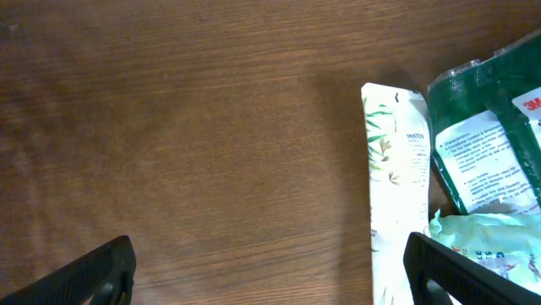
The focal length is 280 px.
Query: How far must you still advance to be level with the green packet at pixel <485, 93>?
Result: ~150 millimeters
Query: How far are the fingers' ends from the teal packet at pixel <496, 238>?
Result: ~199 millimeters
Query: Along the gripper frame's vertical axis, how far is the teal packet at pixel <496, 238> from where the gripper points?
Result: Down 72 millimeters
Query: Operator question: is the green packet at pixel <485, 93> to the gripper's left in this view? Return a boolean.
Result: False
